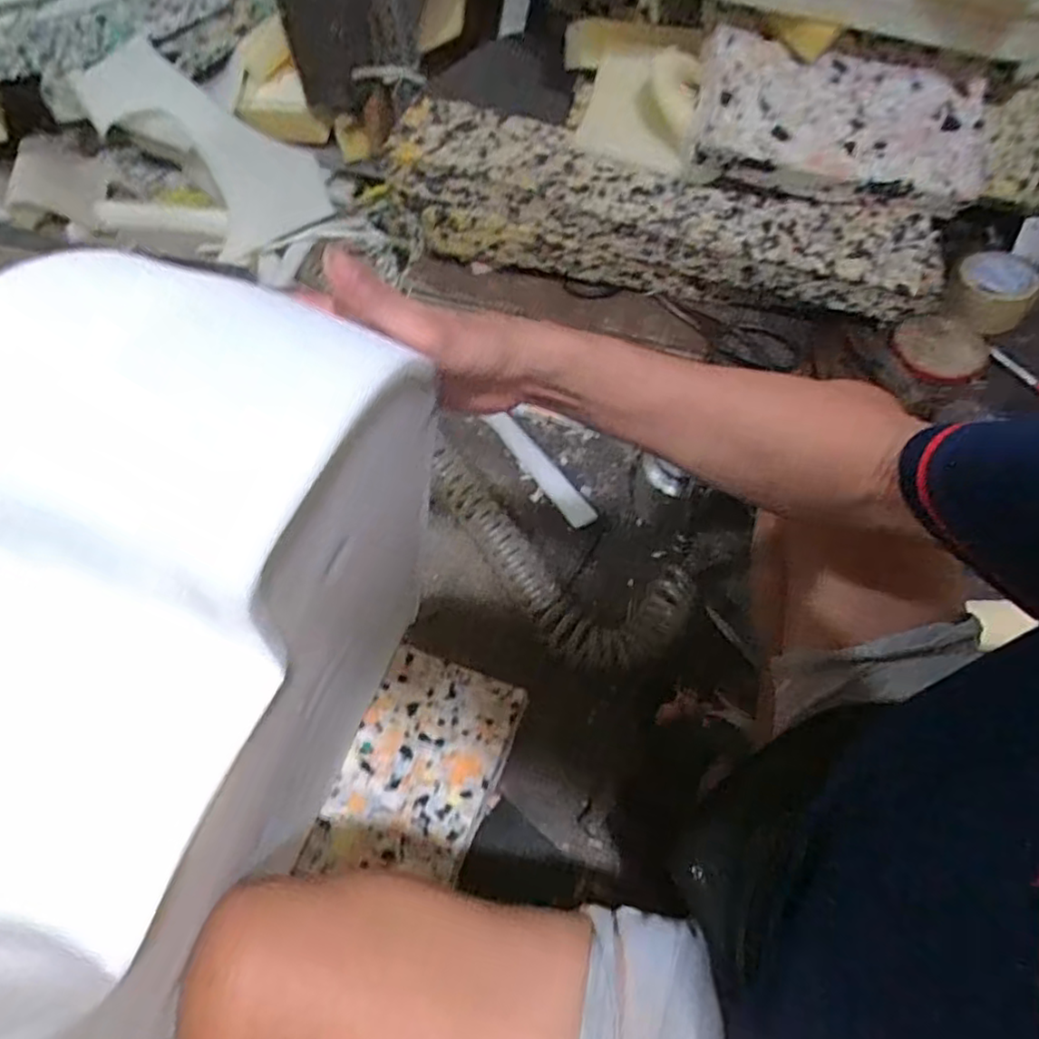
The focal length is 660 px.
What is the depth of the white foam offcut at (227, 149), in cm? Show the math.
Edges: (116, 48), (294, 231)
Real span ≈ 43.5 cm
Apparent span = √((294 − 116)² + (231 − 48)²) = 255 px
Depth = focal length × real span ÷ apparent span = 660 × 43.5 ÷ 255 = 112.6 cm
